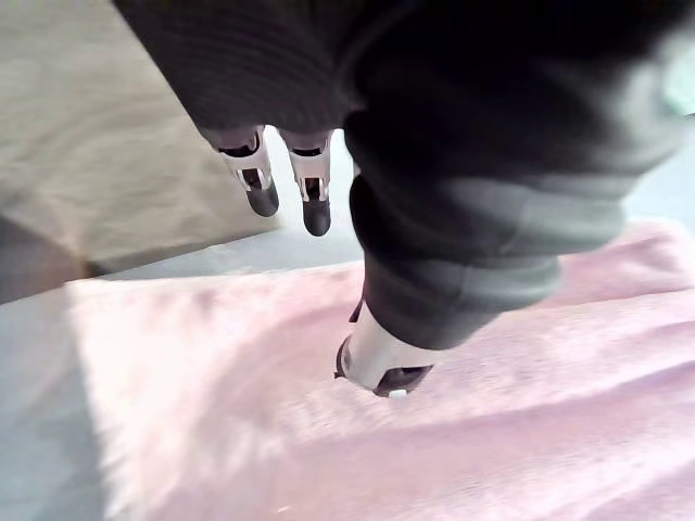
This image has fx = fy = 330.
<question>Estimate depth: the spot at (192, 126). Give it in centimeters. No need to be exact.</question>
<answer>18 centimeters</answer>
<question>Which would the camera see as farther away: the spot at (523, 232) or the spot at (244, 147)?</question>
<answer>the spot at (244, 147)</answer>
<question>Do you think the spot at (226, 136) or the spot at (295, 153) is closer to the camera?</question>
<answer>the spot at (226, 136)</answer>
<question>How distant is the spot at (226, 136) from the spot at (244, 147) in centimeters? No need to be exact.</question>
<answer>2 centimeters</answer>
<question>Camera distance of the spot at (594, 248) in centimeters? No need to be exact.</question>
<answer>7 centimeters</answer>
<question>Say how far the spot at (295, 153) is from the spot at (523, 232). Give it in centimeters. No need to be exact.</question>
<answer>11 centimeters</answer>
<question>Distance of the spot at (288, 64) from the lens in centimeters? No need to be exact.</question>
<answer>7 centimeters</answer>
